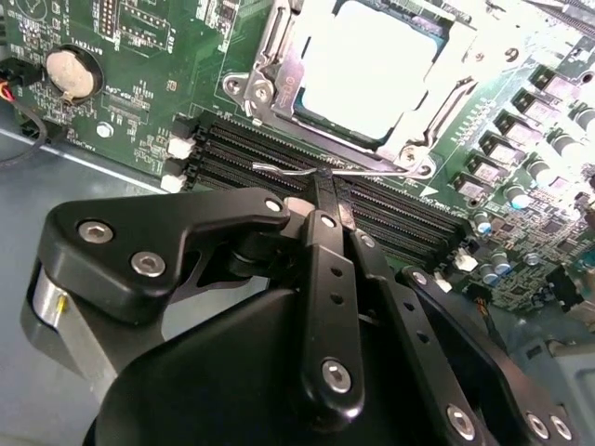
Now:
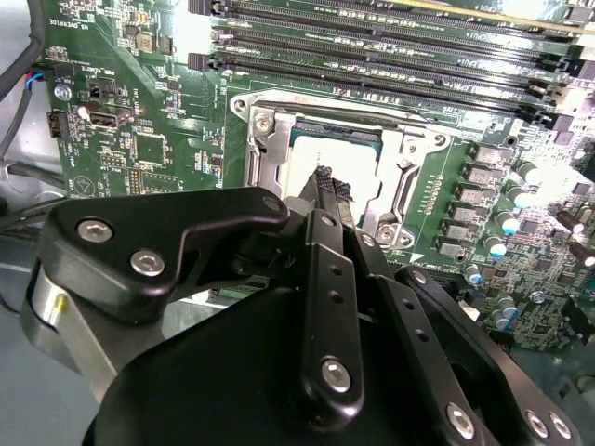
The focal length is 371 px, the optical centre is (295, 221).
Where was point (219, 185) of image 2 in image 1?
[224, 48]
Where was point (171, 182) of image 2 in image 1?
[159, 28]
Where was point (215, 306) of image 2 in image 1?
hidden
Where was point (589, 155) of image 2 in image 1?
out of view
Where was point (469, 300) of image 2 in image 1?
[472, 248]
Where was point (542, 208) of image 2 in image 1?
[580, 167]
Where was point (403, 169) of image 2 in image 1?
[458, 81]
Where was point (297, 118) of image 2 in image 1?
out of view
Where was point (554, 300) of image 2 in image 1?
[545, 265]
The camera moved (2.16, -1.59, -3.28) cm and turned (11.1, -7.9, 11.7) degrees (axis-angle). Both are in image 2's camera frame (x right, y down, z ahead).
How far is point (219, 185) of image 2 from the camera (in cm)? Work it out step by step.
Same point in image 1: (224, 48)
Lens distortion: small
Corrected for the turn = (224, 48) rotated by (-11.1, 7.9, -11.7) degrees = (255, 143)
Disparity in y = 143 - 185 = -42 px
Pixels from centre = 143 - 221 = -78 px
Depth = (focal length * move down - pixels from centre * move ahead) / disparity = (371 * (-1.59) - (-78) * (-3.28)) / (-42) = (-589.89 - 255.84) / (-42) = -845.73 / (-42) = 20.1 cm
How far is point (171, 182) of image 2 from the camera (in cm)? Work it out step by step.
Same point in image 1: (159, 28)
Lens distortion: small
Corrected for the turn = (159, 28) rotated by (-11.1, 7.9, -11.7) degrees = (196, 140)
Disparity in y = 140 - 182 = -42 px
Pixels from centre = 140 - 221 = -81 px
Depth = (focal length * move down - pixels from centre * move ahead) / disparity = (371 * (-1.59) - (-81) * (-3.28)) / (-42) = (-589.89 - 265.68) / (-42) = -855.57 / (-42) = 20.4 cm
